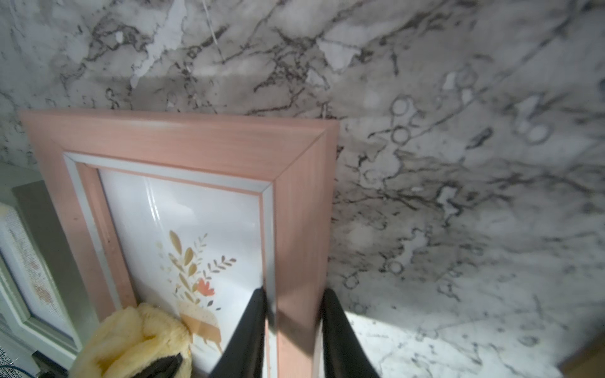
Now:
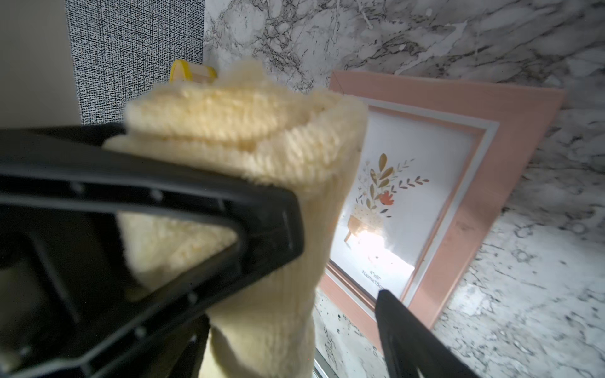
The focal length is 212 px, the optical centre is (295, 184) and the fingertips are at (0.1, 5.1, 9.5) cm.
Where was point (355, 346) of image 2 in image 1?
out of view
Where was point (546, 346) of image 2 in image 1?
out of view
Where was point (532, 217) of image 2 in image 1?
[353, 264]
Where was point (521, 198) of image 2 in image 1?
[336, 243]
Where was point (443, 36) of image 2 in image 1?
[163, 13]
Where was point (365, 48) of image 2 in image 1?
[72, 42]
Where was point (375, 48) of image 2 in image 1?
[85, 41]
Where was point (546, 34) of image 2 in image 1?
[284, 3]
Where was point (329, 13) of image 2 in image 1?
out of view
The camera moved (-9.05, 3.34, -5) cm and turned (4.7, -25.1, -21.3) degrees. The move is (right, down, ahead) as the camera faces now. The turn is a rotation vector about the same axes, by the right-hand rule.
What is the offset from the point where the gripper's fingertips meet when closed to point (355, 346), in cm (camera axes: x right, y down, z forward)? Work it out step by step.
Match in image 1: out of view, so can't triangulate
Depth ~ 21.8 cm
Right of the camera ~ 6.1 cm
Down from the camera ~ 15.6 cm
Offset = (right, down, depth) - fingertips = (6.1, 15.6, 21.8) - (0.1, 5.1, 9.5) = (6.0, 10.5, 12.3) cm
Would the fingertips close on that exact spot? no
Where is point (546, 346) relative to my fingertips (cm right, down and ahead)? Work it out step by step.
Match in image 1: out of view, so can't triangulate
Depth ~ 11.9 cm
Right of the camera ~ 14.1 cm
Down from the camera ~ 8.5 cm
Offset = (right, down, depth) - fingertips = (14.1, 8.5, 11.9) - (0.1, 5.1, 9.5) = (14.0, 3.4, 2.4) cm
Would the fingertips close on that exact spot? no
